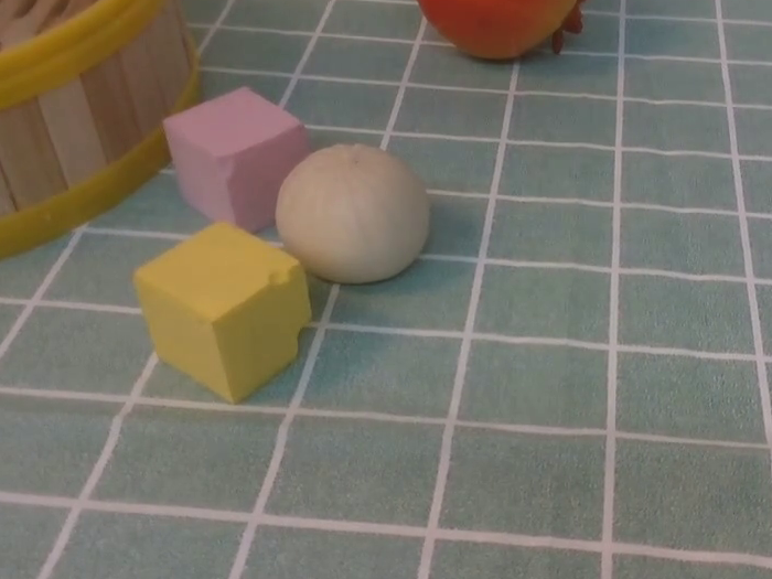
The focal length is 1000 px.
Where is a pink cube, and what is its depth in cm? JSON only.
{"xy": [237, 141], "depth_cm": 35.0}
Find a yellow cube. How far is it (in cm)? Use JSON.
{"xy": [223, 287], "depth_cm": 29.4}
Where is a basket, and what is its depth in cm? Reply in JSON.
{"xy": [2, 70], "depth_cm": 32.4}
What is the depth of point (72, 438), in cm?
29.7
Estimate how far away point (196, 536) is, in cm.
27.3
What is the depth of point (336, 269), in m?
0.34
